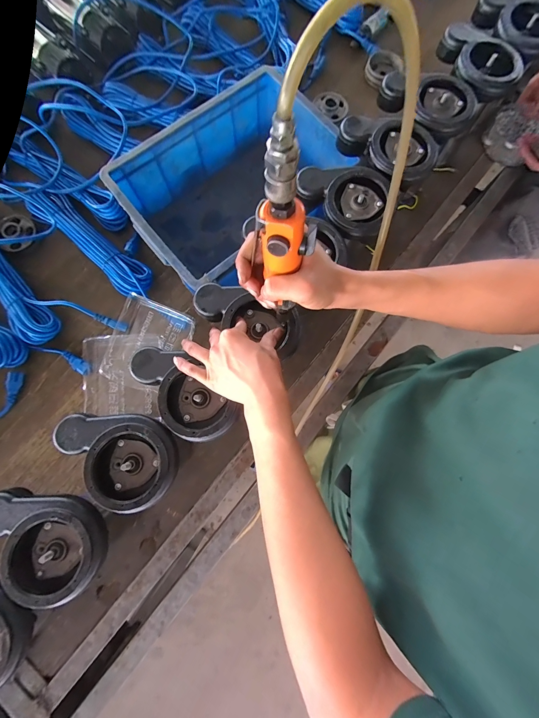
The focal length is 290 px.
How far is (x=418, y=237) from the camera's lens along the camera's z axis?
26.00 inches

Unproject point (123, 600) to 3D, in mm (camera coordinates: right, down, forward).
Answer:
(-265, 437, 517)

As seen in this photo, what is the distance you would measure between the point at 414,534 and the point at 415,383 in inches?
7.07

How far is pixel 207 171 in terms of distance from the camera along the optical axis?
2.150ft

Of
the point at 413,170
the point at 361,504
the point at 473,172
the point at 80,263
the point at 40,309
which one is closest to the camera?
the point at 361,504

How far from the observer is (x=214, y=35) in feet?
2.409

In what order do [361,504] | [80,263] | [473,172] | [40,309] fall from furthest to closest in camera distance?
[473,172] > [80,263] > [40,309] > [361,504]

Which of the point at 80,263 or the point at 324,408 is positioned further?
the point at 80,263

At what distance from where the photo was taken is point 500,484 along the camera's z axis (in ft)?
0.683

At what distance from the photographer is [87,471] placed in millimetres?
377

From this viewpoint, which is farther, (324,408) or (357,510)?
(324,408)

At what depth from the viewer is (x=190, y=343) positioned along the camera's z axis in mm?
395

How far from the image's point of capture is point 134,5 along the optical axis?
2.252ft

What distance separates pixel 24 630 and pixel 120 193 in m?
0.660

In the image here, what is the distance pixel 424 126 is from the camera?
1.655ft

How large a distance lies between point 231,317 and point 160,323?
0.256 metres

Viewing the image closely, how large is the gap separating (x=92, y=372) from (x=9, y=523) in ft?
0.910

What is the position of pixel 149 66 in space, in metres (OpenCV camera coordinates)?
(-0.297, -0.724, 0.705)

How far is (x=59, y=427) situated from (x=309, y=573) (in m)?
0.370

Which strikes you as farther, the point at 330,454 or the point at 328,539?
the point at 330,454

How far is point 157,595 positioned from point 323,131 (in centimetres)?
128.0

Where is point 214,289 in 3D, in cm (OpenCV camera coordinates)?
(-8.3, -10.6, 43.3)

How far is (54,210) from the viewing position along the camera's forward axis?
617 millimetres
